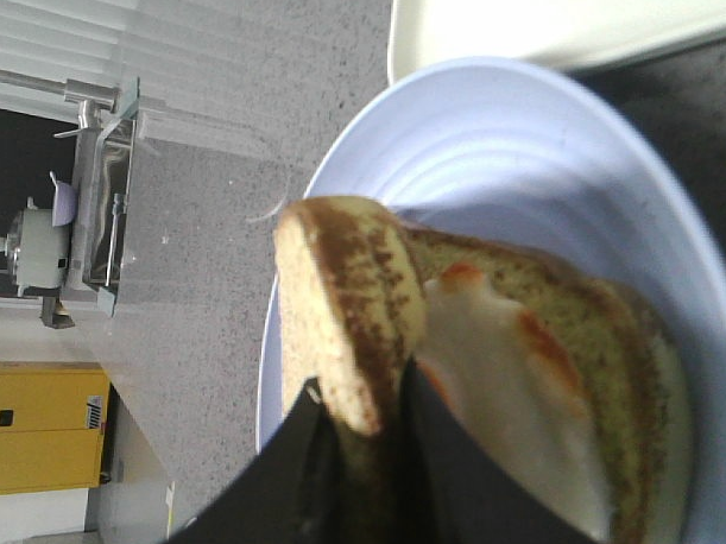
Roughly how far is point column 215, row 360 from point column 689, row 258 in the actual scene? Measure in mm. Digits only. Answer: 339
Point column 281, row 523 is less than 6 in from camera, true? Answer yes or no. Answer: yes
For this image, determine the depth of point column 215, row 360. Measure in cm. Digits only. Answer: 41
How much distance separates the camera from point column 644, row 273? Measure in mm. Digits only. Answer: 146
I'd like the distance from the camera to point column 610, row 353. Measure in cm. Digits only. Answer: 13
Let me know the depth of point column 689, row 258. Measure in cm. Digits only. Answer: 13
